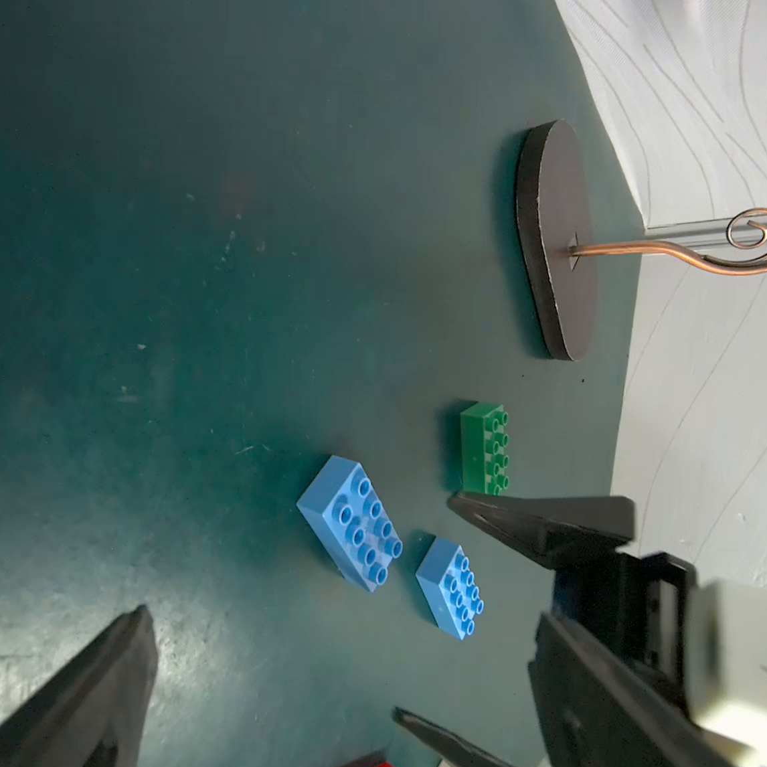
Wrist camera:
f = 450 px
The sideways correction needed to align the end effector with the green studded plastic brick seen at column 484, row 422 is 9.5 centimeters to the right.
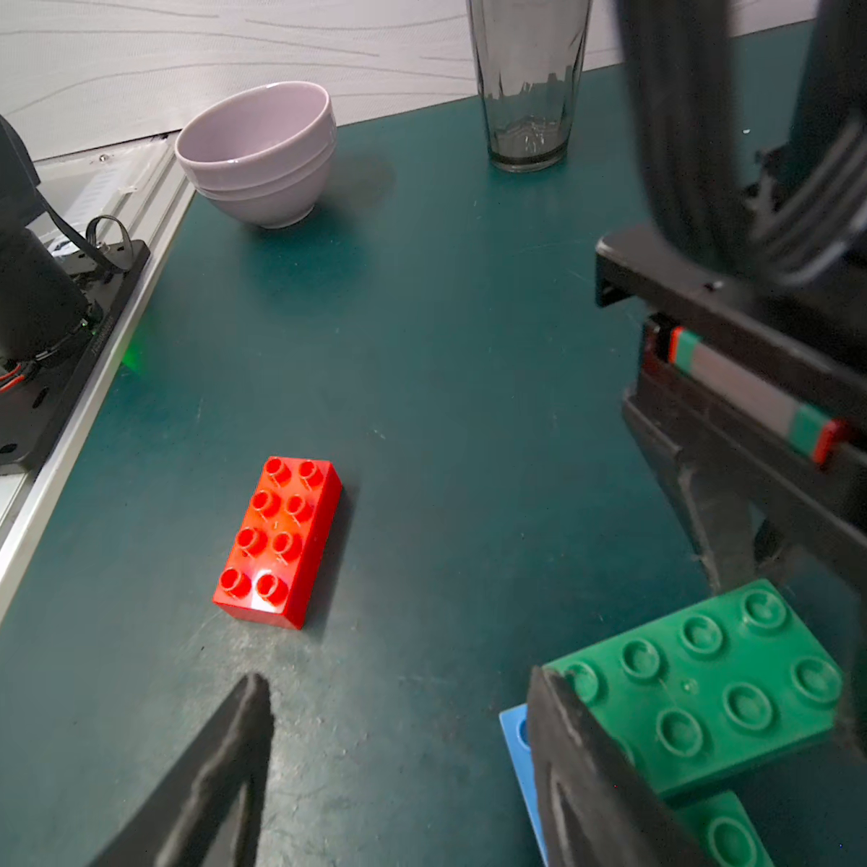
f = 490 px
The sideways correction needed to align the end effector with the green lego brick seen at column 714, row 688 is 8.3 centimeters to the right.
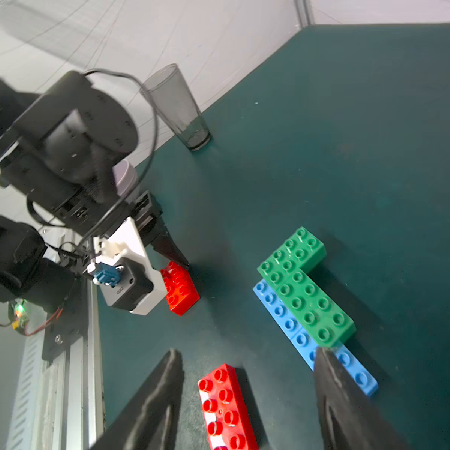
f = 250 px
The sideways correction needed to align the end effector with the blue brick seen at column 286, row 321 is 4.4 centimeters to the right.
